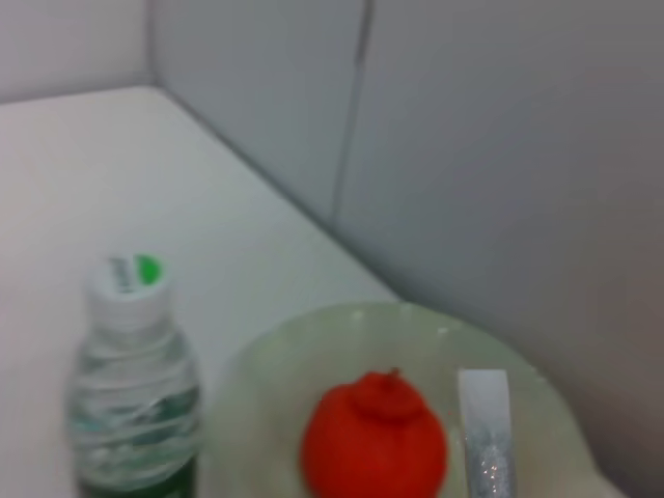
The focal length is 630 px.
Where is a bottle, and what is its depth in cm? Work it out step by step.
Pixel: (135, 388)
Edge pixels: (72, 376), (197, 376)
Size in the image = 197 - 72 = 125 px
Real size ~ 5.1 cm
Depth = focal length * real size / size in the image = 630 * 5.1 / 125 = 25.7 cm
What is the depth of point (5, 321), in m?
0.457
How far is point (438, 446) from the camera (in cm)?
36.1
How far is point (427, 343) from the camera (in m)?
0.442
